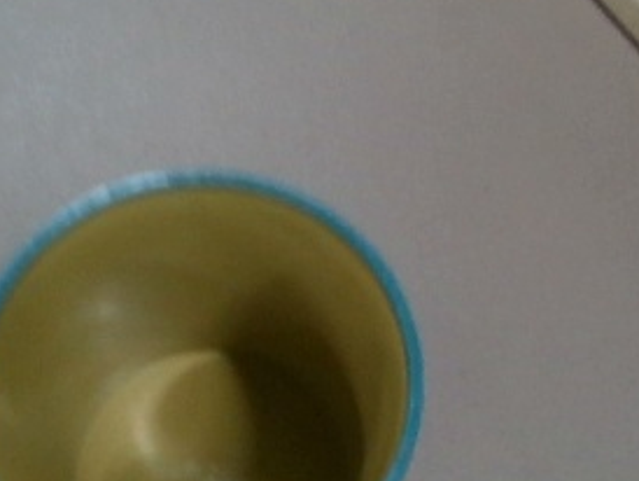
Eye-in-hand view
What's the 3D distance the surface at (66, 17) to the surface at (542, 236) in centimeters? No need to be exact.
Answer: 18 centimeters
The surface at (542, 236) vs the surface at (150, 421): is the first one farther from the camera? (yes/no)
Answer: yes
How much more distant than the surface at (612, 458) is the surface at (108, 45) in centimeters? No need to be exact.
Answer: 5 centimeters
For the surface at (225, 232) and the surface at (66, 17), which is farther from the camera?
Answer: the surface at (66, 17)
